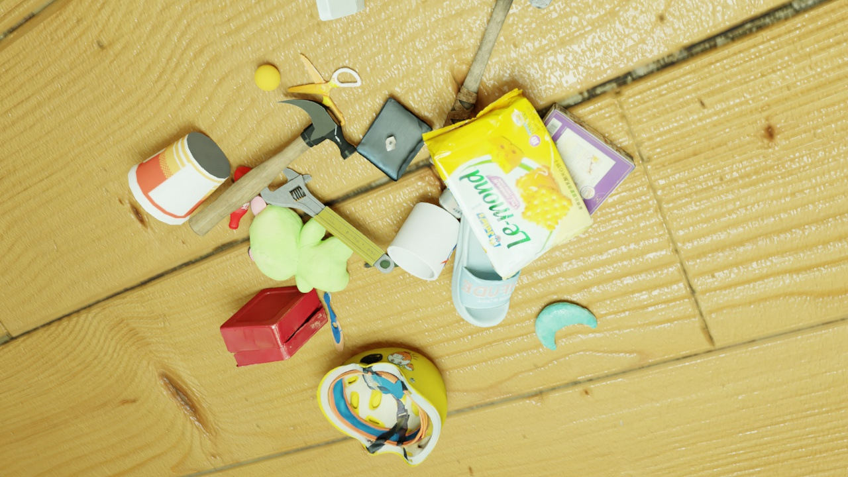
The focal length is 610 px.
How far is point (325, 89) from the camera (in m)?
0.954
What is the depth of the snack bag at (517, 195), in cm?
87.0
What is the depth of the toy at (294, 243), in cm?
105.7
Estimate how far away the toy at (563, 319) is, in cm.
104.0
